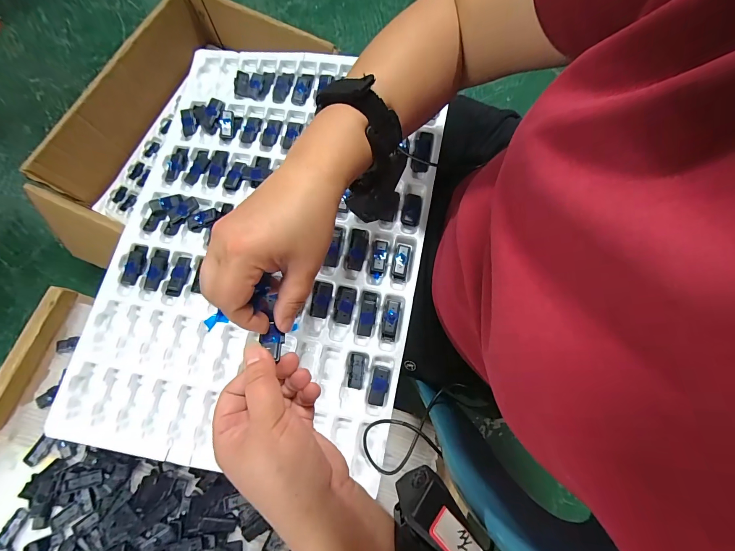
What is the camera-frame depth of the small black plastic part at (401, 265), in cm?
37.7
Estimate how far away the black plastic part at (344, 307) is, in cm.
36.5
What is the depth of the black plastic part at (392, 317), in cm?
36.3
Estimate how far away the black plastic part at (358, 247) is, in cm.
37.9
